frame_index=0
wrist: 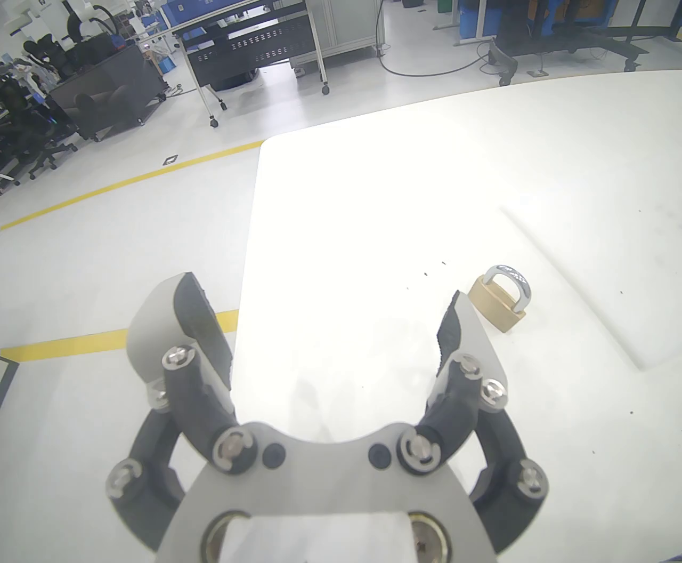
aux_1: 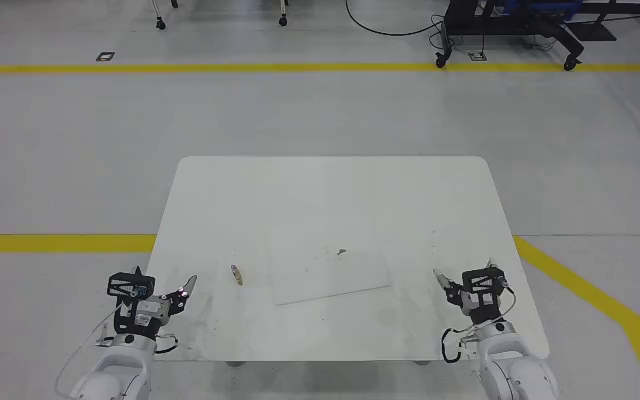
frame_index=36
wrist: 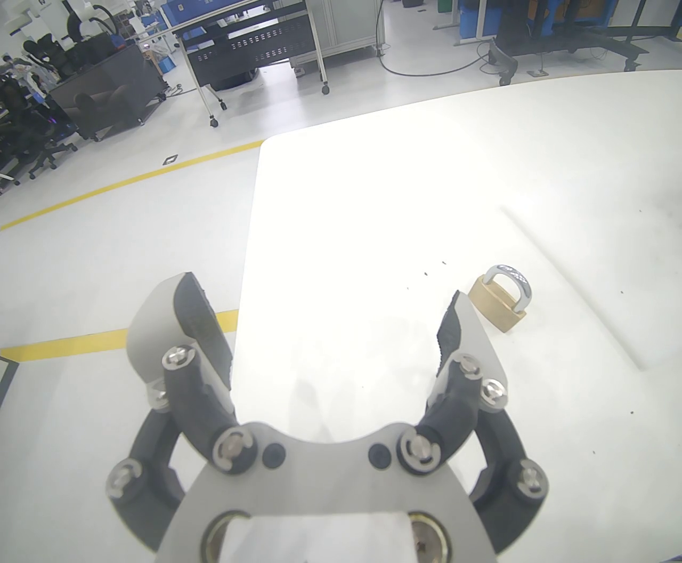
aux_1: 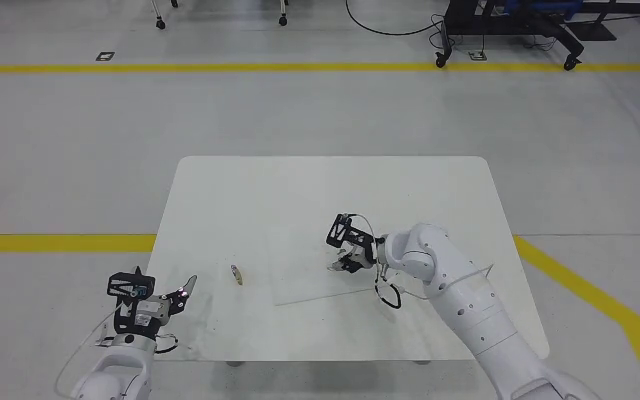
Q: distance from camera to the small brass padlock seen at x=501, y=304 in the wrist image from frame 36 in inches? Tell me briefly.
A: 7.9 inches or so.
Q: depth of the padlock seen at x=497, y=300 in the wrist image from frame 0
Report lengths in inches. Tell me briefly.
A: Maybe 8.0 inches.
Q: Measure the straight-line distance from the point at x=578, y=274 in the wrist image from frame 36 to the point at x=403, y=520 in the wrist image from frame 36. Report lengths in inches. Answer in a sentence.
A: My estimate is 11.2 inches.
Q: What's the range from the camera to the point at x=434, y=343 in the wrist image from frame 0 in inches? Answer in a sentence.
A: The camera is 8.8 inches from the point at x=434, y=343 in the wrist image from frame 0.
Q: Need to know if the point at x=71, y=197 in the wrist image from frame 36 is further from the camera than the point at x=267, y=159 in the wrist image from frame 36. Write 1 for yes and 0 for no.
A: 1
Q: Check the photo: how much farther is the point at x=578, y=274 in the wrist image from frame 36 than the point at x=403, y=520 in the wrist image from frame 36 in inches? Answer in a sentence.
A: I'd say 6.9 inches.
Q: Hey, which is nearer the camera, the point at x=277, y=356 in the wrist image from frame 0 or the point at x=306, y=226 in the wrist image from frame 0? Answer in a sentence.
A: The point at x=277, y=356 in the wrist image from frame 0 is nearer.
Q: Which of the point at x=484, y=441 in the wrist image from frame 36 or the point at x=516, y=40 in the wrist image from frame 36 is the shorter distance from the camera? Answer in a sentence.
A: The point at x=484, y=441 in the wrist image from frame 36 is in front.
